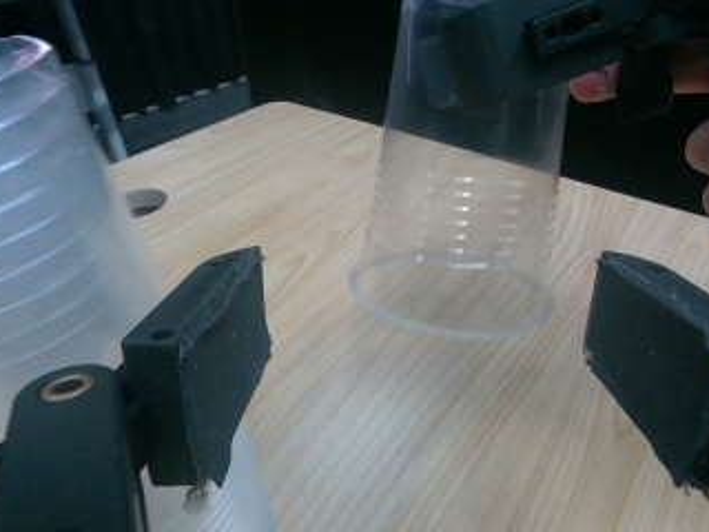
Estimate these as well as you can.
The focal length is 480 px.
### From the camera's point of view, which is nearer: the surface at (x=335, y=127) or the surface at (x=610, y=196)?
Of the surface at (x=610, y=196) and the surface at (x=335, y=127), the one nearer the lens is the surface at (x=610, y=196).

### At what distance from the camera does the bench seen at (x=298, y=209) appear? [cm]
The bench seen at (x=298, y=209) is at a depth of 39.5 cm.

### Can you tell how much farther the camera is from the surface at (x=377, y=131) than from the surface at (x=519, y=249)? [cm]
The distance from the camera to the surface at (x=377, y=131) minus the distance to the surface at (x=519, y=249) comes out to 38.1 cm.

